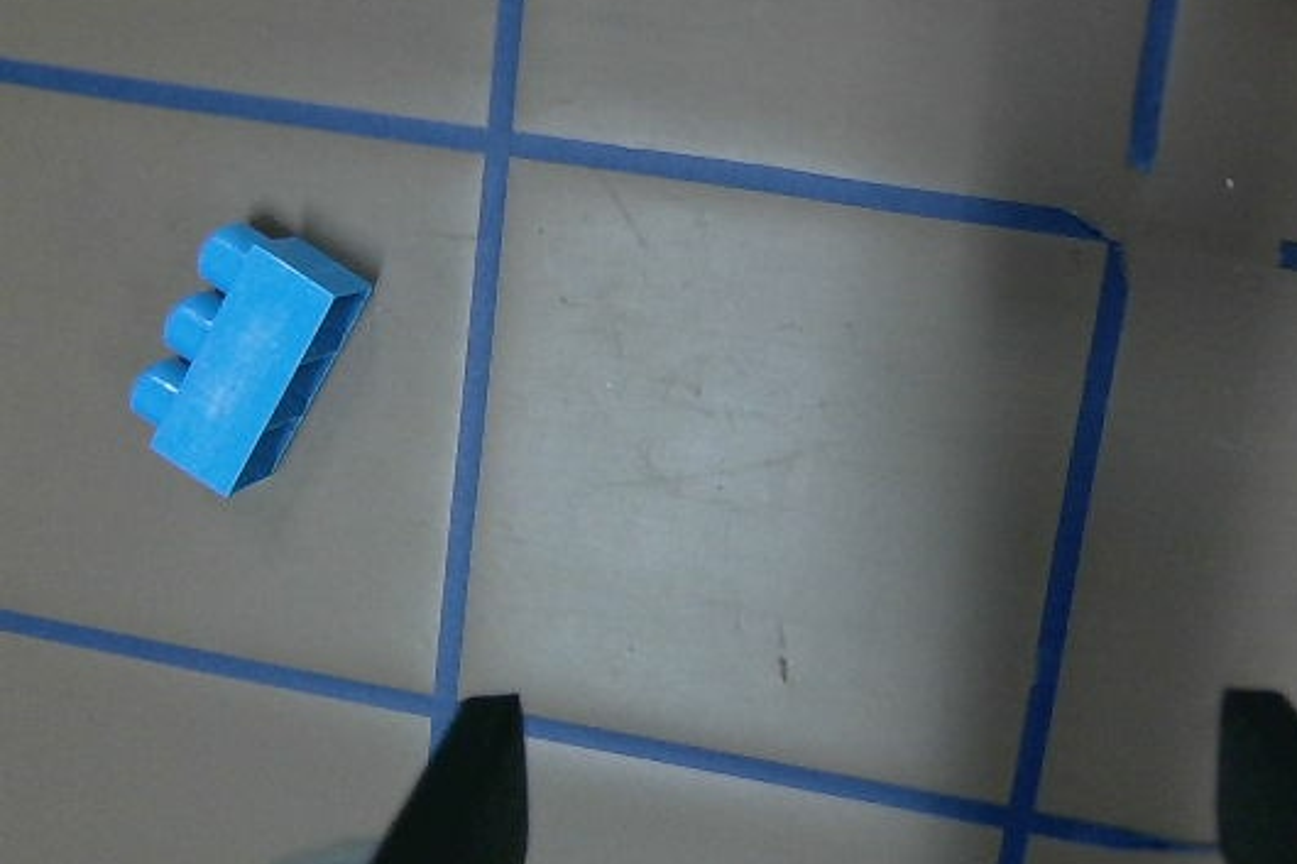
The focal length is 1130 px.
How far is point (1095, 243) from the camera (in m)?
0.42
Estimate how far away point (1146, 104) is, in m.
0.41
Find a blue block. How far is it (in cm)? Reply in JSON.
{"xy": [258, 343], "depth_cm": 43.0}
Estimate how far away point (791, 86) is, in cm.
42.4
